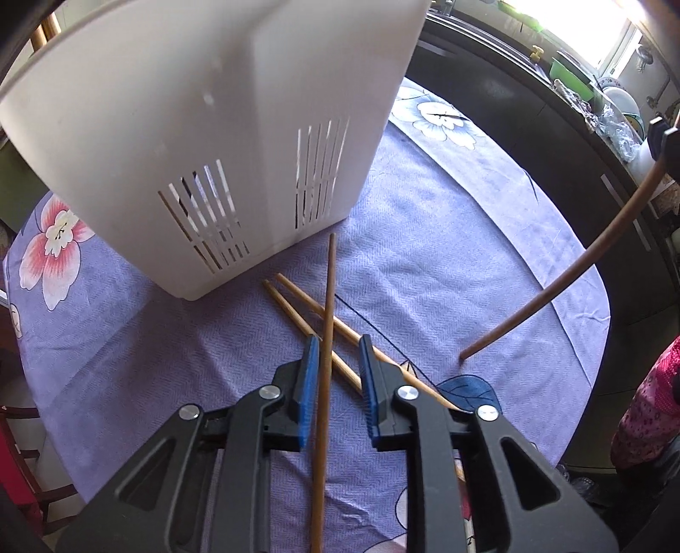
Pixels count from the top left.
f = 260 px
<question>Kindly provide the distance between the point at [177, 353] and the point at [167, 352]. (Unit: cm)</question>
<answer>Straight line: 0.8 centimetres.</answer>
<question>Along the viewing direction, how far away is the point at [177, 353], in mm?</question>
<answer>Looks like 136 millimetres.</answer>
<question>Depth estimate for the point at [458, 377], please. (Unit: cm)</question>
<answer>Roughly 15.4 centimetres from the viewpoint.</answer>
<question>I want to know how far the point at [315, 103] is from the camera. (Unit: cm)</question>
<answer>The depth is 7.5 centimetres.</answer>
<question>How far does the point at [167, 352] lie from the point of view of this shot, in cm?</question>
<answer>About 13.5 centimetres from the camera.</answer>
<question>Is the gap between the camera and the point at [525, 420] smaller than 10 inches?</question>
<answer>Yes.</answer>
